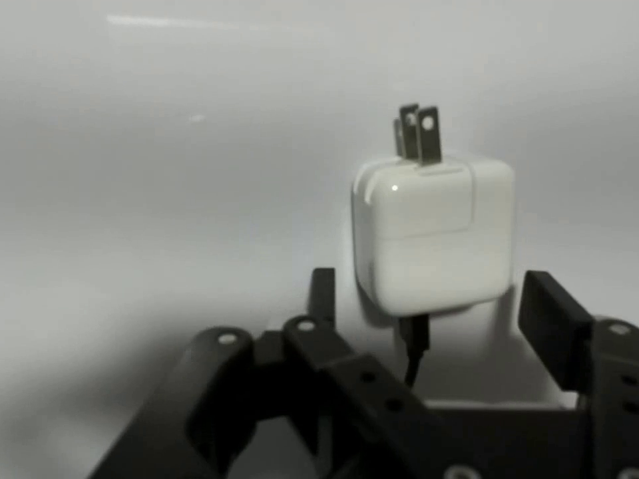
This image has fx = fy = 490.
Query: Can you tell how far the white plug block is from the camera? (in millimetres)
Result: 139 mm
